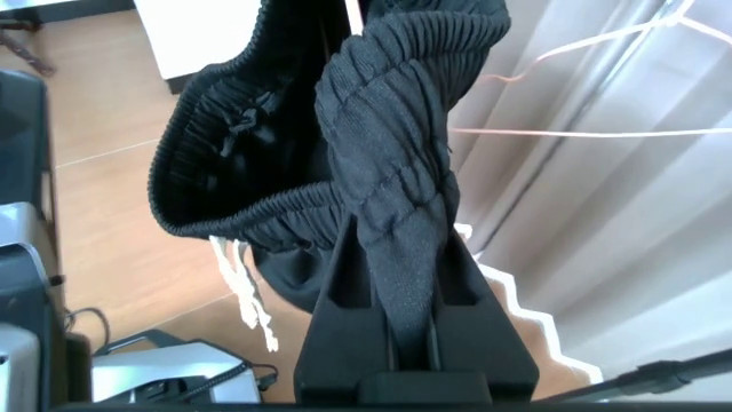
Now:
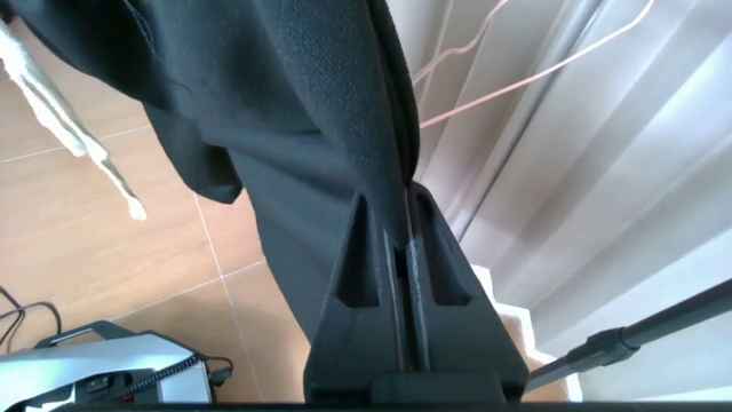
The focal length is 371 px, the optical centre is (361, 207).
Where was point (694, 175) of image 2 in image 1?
[726, 203]
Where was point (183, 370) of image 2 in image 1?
[233, 377]
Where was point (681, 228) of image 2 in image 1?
[711, 251]
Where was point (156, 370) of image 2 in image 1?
[208, 377]
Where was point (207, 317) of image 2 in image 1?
[244, 322]
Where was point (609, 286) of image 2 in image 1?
[635, 300]
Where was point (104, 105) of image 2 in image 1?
[135, 114]
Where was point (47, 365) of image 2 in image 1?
[107, 372]
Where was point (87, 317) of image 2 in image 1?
[132, 323]
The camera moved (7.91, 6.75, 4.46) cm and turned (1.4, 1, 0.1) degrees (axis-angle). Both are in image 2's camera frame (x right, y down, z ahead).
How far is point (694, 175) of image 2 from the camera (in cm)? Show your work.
In image 1: (726, 203)
Lens distortion: too large to triangulate
Depth by eye ≈ 67.0 cm
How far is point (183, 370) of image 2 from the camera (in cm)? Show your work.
In image 1: (233, 377)
Lens distortion: small
With the camera's turn undone = (233, 377) rotated by (-1.4, -1, -0.1) degrees = (224, 389)
Parallax in x = 224 - 183 = 41 px
Pixels from centre = 224 - 361 = -137 px
Depth = (focal length · move right - pixels from centre · move ahead) / parallax = (371 · 7.91 - (-137) · 4.46) / 41 = (2934.61 - (-611.02)) / 41 = 3545.63 / 41 = 86.5 cm
